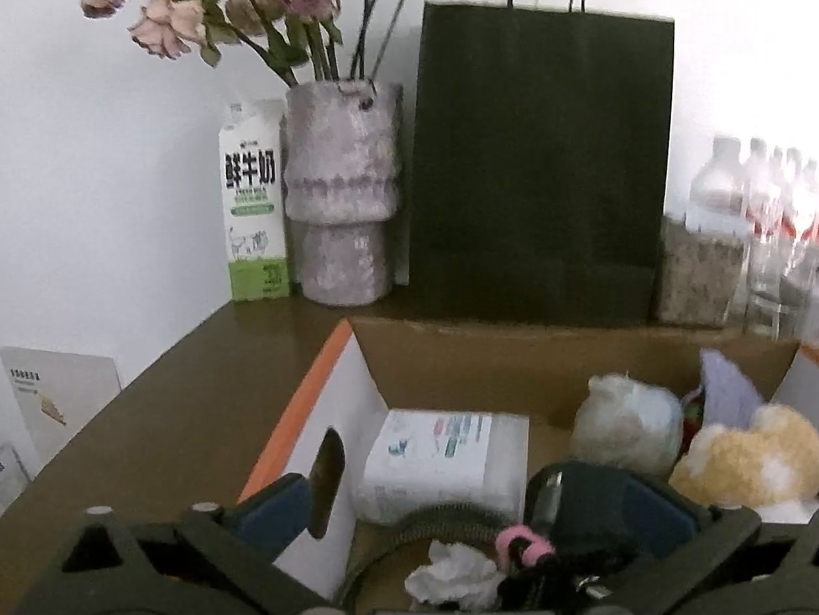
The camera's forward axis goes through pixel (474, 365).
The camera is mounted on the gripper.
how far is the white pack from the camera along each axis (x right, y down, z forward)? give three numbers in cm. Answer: (-0.9, 5.0, 22.1)
